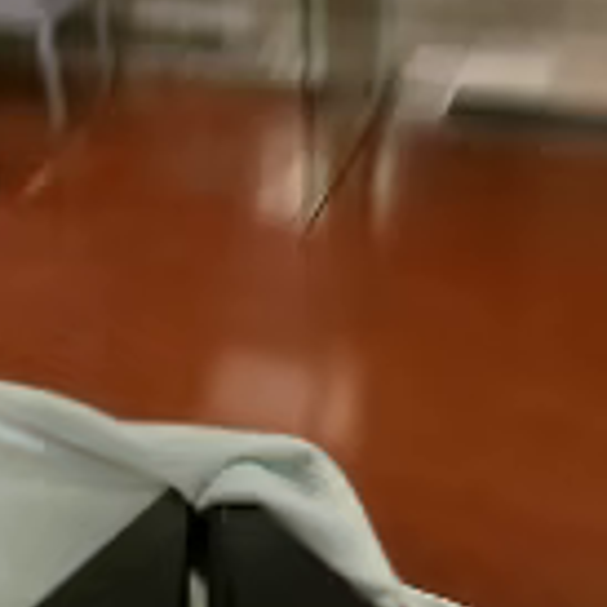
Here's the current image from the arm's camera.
From the camera, how far is the surface at column 112, row 591?
A. 13.9cm
B. 25.5cm
-> A. 13.9cm
i need the depth for the surface at column 201, row 538
A. 30.7cm
B. 18.2cm
-> B. 18.2cm
How far are the surface at column 201, row 538 and the surface at column 108, row 369 from each other?
A. 152.6cm
B. 103.2cm
-> B. 103.2cm
Estimate the camera's range to the surface at column 467, row 564.
A. 193.5cm
B. 93.4cm
-> B. 93.4cm
Which object has the greater depth, the surface at column 139, row 551 or the surface at column 108, row 369?
A. the surface at column 108, row 369
B. the surface at column 139, row 551
-> A. the surface at column 108, row 369
Given the surface at column 219, row 369 and the surface at column 374, row 498, return the one farther from the camera.
A. the surface at column 374, row 498
B. the surface at column 219, row 369
-> B. the surface at column 219, row 369
